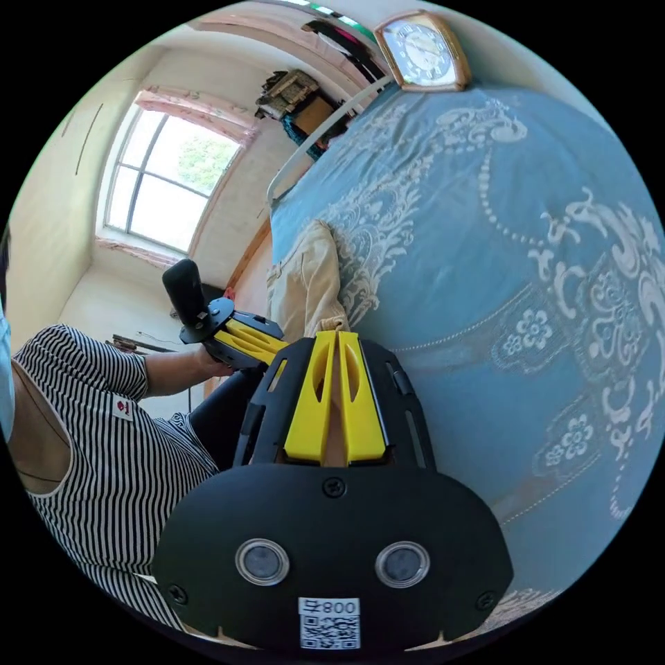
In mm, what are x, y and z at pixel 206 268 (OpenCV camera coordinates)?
(-2187, -1243, 2878)

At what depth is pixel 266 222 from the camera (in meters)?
2.492

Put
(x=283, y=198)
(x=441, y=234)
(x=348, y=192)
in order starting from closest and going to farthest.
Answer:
(x=441, y=234)
(x=348, y=192)
(x=283, y=198)

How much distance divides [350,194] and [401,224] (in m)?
0.197

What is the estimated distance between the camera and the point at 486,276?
154mm

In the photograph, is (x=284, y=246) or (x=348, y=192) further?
(x=284, y=246)

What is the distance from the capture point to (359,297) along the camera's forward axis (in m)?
0.276

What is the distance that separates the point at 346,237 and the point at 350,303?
0.462 ft

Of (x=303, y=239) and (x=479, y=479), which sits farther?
(x=303, y=239)

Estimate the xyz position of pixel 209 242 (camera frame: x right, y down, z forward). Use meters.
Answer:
(-1.945, -1.537, 2.528)

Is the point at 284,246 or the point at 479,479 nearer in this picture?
the point at 479,479

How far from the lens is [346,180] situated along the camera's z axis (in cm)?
38.9

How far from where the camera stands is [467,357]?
157 mm

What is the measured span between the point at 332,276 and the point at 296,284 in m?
0.098

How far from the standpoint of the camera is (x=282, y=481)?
45 mm

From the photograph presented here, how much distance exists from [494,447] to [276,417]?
178 mm

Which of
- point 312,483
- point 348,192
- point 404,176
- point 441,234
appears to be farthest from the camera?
point 348,192

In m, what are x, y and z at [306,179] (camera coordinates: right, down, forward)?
(-0.096, -0.600, 0.588)

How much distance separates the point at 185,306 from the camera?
202 mm

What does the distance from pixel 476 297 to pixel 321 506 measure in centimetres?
20.7

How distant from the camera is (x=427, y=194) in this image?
221 mm

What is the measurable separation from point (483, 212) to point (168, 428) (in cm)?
73.0

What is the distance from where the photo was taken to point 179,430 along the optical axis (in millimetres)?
378
